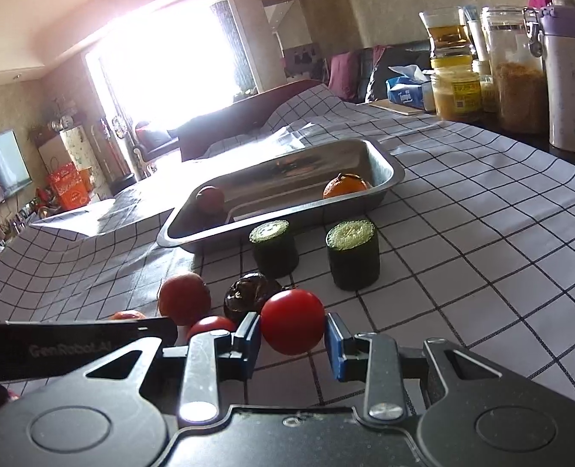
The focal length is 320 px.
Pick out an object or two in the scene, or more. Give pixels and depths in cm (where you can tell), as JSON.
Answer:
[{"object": "dark fruit", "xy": [250, 294], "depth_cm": 19.7}, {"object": "lilac flask", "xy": [567, 77]}, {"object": "mandarin", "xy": [344, 187], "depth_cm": 28.2}, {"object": "small red fruit", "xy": [210, 197], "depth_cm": 38.0}, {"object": "red tomato", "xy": [293, 322], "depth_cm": 12.9}, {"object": "red apple", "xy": [184, 298], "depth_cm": 21.0}]

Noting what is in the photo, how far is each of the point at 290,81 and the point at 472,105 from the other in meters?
3.83

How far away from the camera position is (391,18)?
7.257 ft

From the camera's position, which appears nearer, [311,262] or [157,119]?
[311,262]

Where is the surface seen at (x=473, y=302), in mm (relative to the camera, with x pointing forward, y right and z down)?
(165, 111, 41)

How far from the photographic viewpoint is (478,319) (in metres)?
0.15

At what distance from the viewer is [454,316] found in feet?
0.53

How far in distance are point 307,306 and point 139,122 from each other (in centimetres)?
478.2

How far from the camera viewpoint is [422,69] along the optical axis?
32.56 inches

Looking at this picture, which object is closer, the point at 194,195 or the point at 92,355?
the point at 92,355

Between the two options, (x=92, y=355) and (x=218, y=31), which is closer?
(x=92, y=355)

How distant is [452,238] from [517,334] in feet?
0.33

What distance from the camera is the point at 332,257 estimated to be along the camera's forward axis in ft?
0.67

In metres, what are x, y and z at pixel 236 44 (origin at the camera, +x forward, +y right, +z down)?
(3.690, -0.683, -2.521)

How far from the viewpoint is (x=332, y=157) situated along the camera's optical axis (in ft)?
1.30

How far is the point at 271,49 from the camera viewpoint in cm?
355.4

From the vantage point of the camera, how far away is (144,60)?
12.079 feet

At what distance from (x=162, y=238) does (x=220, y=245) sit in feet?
0.20
